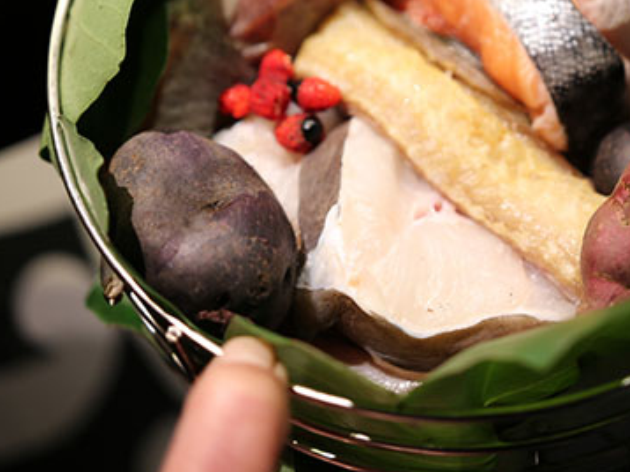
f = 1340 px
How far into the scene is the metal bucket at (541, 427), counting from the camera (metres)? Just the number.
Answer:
0.392
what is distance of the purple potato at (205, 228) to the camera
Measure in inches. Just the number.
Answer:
15.9
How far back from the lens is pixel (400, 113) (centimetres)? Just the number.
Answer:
45.5
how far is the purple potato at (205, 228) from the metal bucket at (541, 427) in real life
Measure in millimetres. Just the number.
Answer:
115
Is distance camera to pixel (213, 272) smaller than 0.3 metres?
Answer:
No.
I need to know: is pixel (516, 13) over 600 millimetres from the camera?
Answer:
No.
